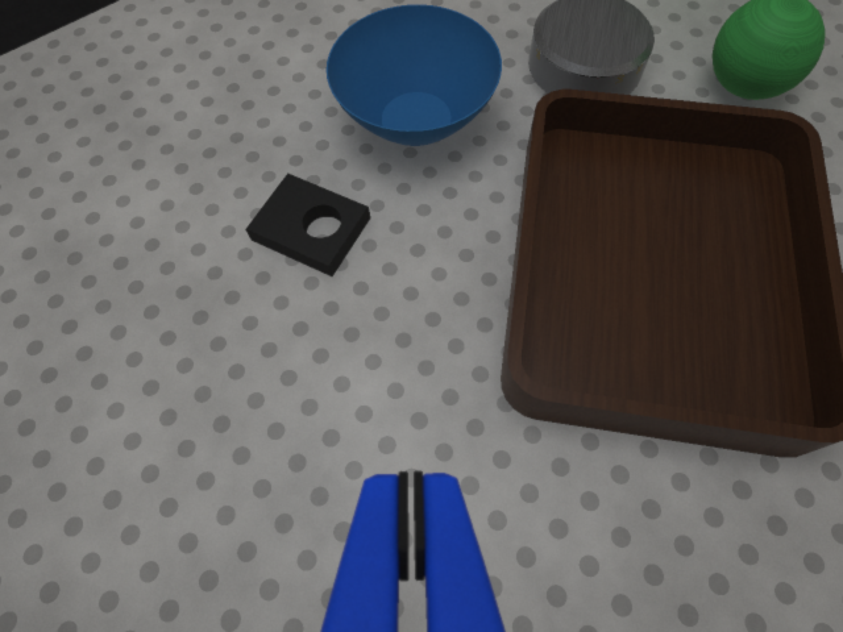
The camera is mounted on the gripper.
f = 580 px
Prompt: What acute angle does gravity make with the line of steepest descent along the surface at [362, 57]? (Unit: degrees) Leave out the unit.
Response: 32

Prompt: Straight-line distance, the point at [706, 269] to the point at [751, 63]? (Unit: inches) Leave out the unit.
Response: 5.7

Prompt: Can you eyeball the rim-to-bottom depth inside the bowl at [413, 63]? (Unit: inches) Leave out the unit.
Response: 1.9

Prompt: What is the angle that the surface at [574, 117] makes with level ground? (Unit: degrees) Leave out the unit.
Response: 90

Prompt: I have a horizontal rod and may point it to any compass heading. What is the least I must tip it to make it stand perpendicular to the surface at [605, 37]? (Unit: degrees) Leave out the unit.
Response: 90

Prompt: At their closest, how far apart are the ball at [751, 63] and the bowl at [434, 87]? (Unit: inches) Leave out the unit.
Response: 6.1

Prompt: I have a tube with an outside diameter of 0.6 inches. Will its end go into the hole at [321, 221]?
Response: Yep

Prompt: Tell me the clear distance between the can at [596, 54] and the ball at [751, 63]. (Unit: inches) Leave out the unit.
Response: 1.6

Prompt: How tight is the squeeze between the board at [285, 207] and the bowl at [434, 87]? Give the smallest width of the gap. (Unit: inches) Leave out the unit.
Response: 1.7

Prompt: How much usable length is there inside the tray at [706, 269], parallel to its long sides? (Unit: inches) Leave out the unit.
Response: 7.9

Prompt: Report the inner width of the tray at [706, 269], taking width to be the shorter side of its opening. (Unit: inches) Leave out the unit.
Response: 6.4

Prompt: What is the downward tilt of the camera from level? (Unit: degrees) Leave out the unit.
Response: 65

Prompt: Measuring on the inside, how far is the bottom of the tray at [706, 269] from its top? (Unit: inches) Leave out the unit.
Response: 1.2

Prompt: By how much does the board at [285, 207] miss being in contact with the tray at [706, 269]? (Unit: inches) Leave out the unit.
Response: 3.8

